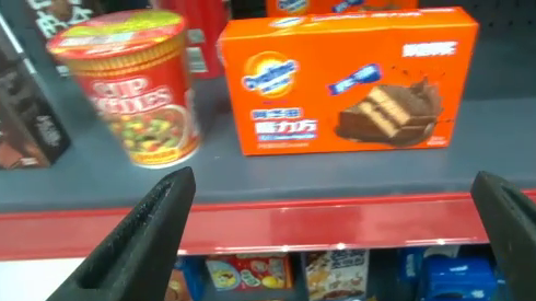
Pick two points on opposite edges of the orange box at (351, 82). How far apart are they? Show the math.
True size ≈ 17.2 cm
Edge pixels: (229, 89), (465, 76)
Size in pixels = √((465 - 229)² + (89 - 76)²) = 236 px
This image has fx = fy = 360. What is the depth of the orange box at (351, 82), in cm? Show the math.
Distance = focal length · true size / size in pixels = 360 · 17.2 / 236 = 26.2 cm
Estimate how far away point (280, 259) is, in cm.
63.6
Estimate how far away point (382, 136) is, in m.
0.29
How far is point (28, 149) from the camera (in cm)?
30.8
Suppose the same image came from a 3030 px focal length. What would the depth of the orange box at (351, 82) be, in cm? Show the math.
Distance = focal length · true size / size in pixels = 3030 · 17.2 / 236 = 220.8 cm
